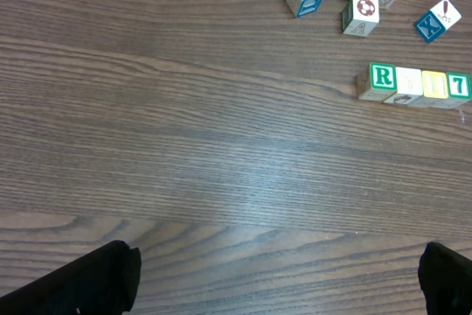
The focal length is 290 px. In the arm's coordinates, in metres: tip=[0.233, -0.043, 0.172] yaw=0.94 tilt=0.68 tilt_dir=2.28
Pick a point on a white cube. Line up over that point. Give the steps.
White cube: at (360, 13)
Where the gripper would land: (233, 230)
Gap right in the picture ~ 0.128 m
Gap up in the picture ~ 0.228 m
Picture right, in the arm's axes = (cos(yaw), sin(yaw)) = (cos(0.94), sin(0.94)) = (0.590, 0.808)
Picture up, in the arm's axes = (-sin(yaw), cos(yaw)) = (-0.808, 0.590)
Move = gap right * picture right + gap up * picture up = 0.128 * (0.590, 0.808) + 0.228 * (-0.808, 0.590) = (-0.109, 0.238) m
New position = tip + move = (0.233, -0.043) + (-0.109, 0.238) = (0.124, 0.195) m
Length of the move = sqrt((-0.109)**2 + 0.238**2) = 0.262 m
Already lined up (within 0.02 m)? 0.262 >= 0.02, so no
